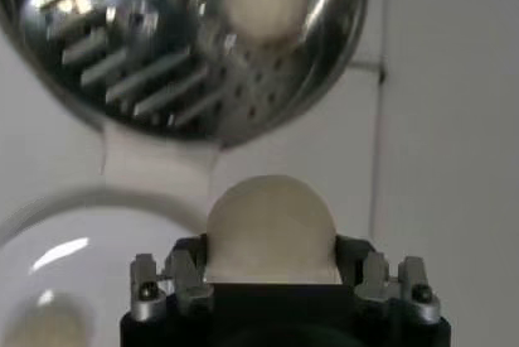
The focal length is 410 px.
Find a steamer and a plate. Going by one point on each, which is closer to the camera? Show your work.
Steamer: pixel (171, 22), depth ≈ 39.5 cm
Plate: pixel (8, 278), depth ≈ 44.1 cm
Depths: 39.5 < 44.1
Answer: steamer
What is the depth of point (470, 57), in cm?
56.3
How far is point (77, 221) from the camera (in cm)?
48.4
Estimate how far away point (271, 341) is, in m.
0.130
